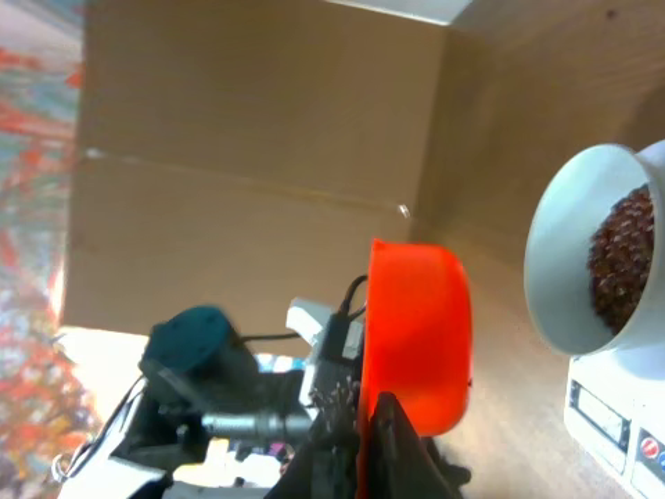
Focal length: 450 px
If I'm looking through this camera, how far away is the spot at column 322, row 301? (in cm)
Estimated at 108.3 cm.

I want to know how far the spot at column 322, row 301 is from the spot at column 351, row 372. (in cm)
roughly 80.3 cm

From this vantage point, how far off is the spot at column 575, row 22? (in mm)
It's roughly 437 mm from the lens.

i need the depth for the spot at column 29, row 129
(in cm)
About 248.9 cm.

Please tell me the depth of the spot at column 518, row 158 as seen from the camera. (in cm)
It's about 52.5 cm away.

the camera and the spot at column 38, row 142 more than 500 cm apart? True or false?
false

